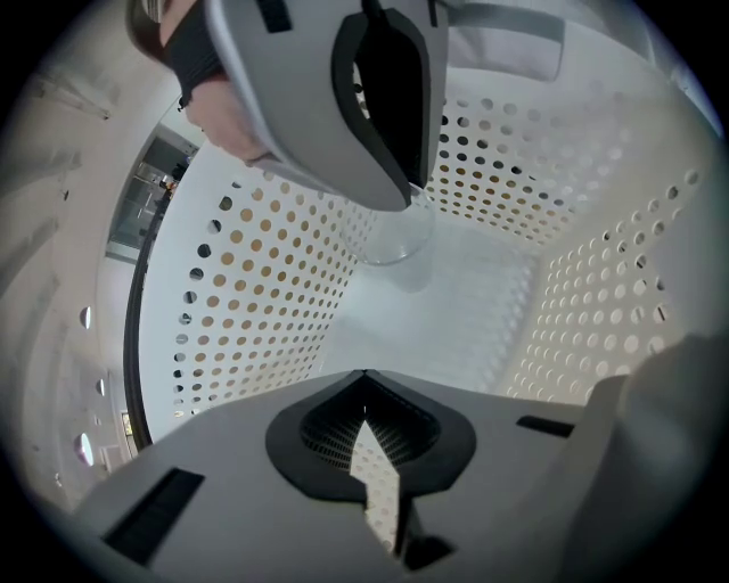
Input: From the camera, how far is the spot at pixel column 469, row 257? Answer in cm. Format: JSON
Output: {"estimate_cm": 19.4}
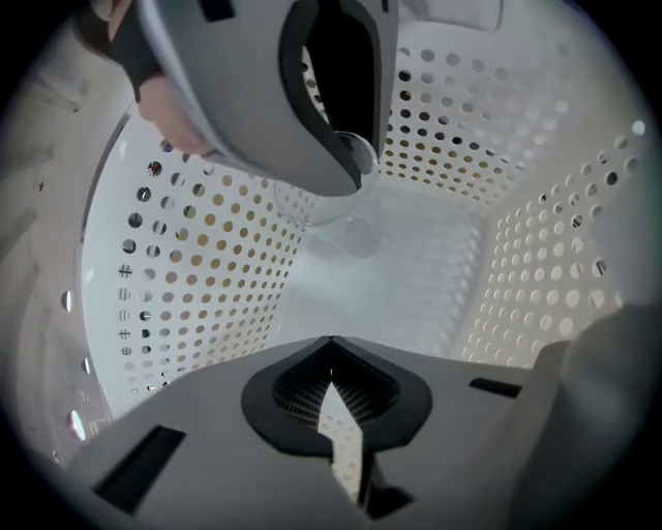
Input: From the camera, how far is the spot at pixel column 391, row 208? Answer in cm. Format: JSON
Output: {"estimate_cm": 18.8}
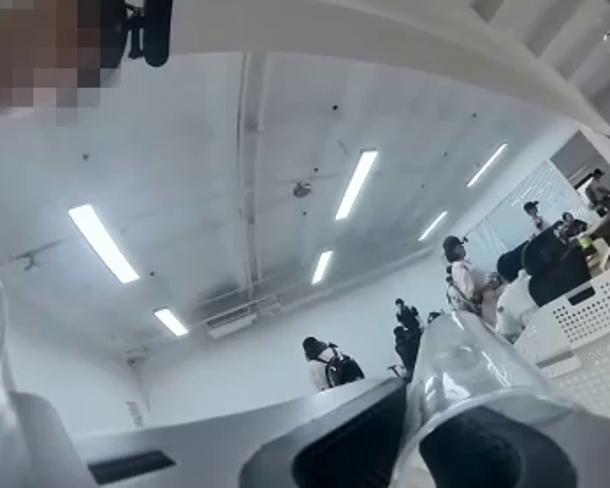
Input: From the camera, how far is the spot at pixel column 595, row 86? Answer in cm. Format: JSON
Output: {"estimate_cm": 294.7}
